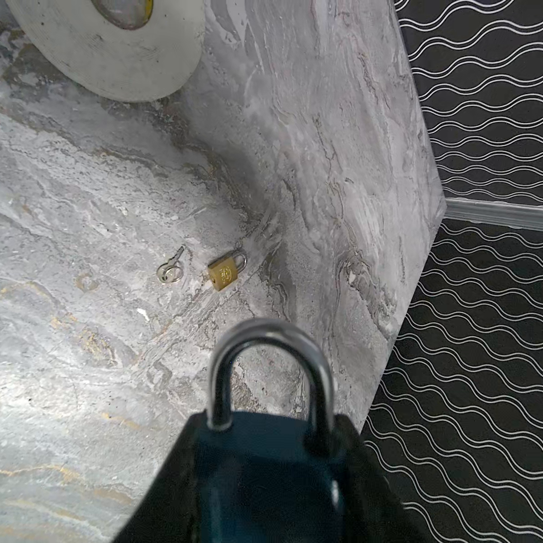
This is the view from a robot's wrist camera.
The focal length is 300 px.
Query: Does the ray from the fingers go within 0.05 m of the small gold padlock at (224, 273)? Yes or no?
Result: No.
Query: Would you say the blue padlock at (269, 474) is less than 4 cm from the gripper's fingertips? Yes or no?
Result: Yes.
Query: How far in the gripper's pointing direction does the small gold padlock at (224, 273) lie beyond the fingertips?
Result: Still 19 cm.
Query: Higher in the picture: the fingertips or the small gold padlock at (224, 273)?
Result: The small gold padlock at (224, 273) is higher in the picture.
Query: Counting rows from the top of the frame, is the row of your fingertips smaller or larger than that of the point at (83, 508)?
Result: The row number is smaller for the fingertips.
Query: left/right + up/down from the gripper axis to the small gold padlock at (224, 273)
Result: It's 4 cm left and 6 cm down in the gripper's frame.
